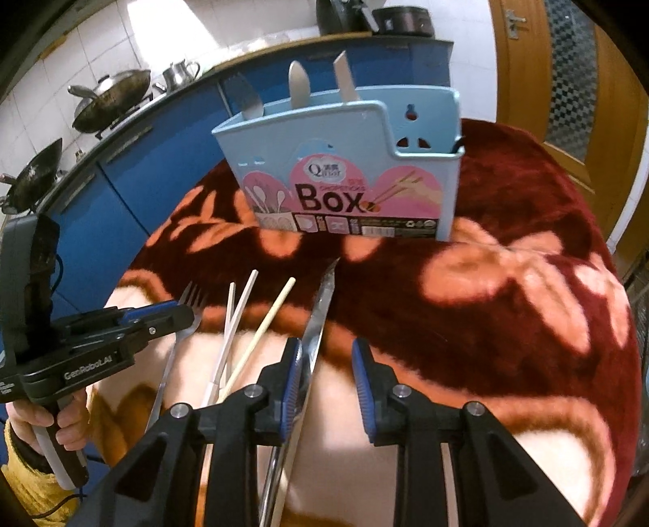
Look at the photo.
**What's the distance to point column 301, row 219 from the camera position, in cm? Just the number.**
21.2

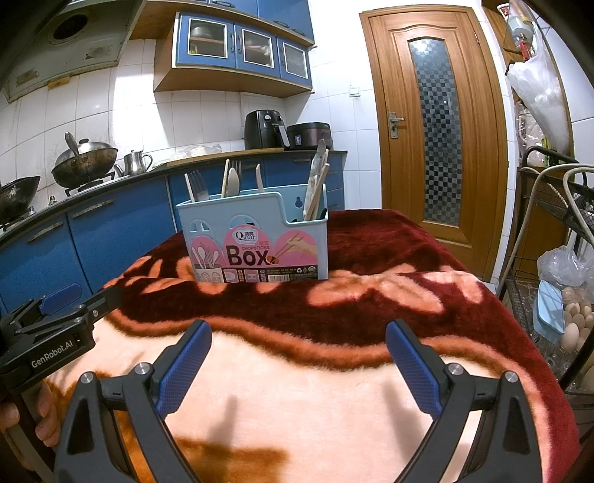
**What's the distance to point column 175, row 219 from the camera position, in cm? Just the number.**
72.3

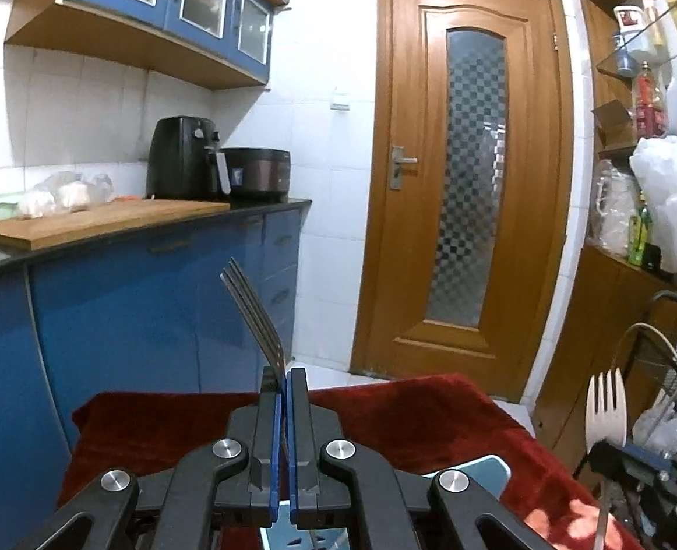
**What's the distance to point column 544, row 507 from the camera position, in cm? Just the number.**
30.1

